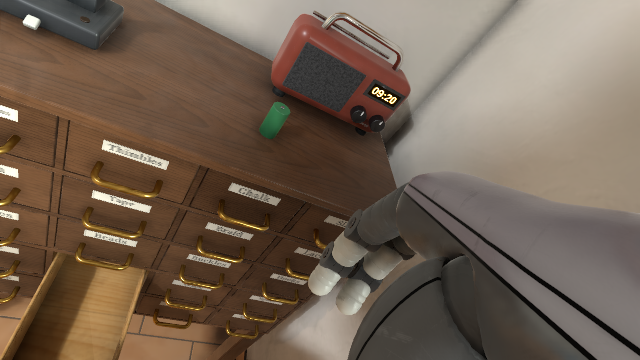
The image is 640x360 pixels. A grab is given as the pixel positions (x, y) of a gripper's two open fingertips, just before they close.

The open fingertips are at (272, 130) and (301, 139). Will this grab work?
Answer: No

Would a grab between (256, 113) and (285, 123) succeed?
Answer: Yes

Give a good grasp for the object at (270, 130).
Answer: [[257, 114], [287, 133]]

